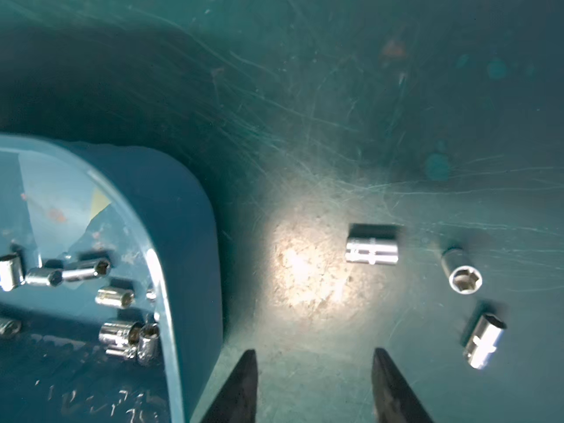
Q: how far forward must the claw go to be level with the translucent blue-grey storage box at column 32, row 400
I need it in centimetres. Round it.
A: That'd be 5 centimetres.
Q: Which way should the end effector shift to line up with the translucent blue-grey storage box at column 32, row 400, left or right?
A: Left, no doubt.
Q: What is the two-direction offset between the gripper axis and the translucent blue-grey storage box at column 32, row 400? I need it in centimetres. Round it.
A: Go 18 centimetres left and 9 centimetres down.
